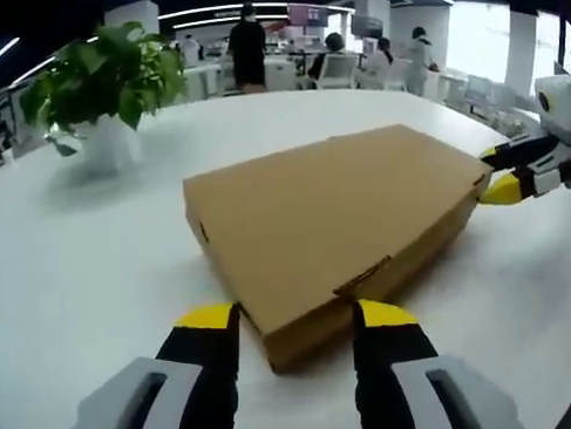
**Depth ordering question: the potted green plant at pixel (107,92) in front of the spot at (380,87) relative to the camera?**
Yes

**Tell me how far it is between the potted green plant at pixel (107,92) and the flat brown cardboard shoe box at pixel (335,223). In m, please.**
Approx. 0.417 m

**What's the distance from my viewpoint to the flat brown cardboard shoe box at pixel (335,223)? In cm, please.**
Approx. 14.3 cm

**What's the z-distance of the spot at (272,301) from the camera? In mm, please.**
Approx. 107 mm

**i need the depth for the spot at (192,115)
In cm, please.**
Approx. 72.1 cm

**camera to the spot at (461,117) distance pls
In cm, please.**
Approx. 72.6 cm

